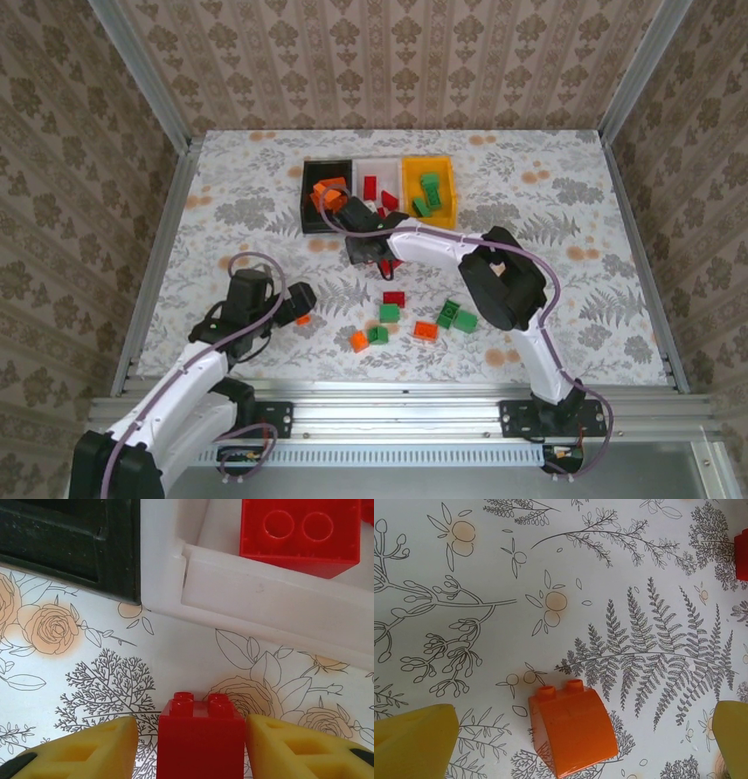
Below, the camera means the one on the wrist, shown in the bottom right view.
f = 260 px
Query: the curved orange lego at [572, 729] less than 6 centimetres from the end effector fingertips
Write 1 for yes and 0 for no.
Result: 1
